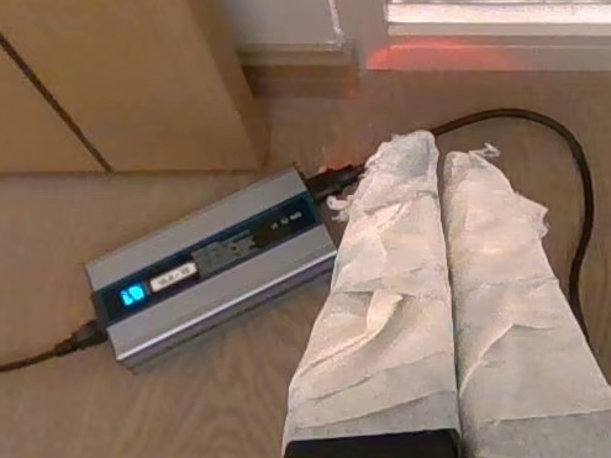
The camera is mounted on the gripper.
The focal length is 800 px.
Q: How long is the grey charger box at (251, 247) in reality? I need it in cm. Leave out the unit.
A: 22.3
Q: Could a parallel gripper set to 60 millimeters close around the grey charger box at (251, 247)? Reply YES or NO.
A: NO
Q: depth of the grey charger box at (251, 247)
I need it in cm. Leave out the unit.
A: 75.6
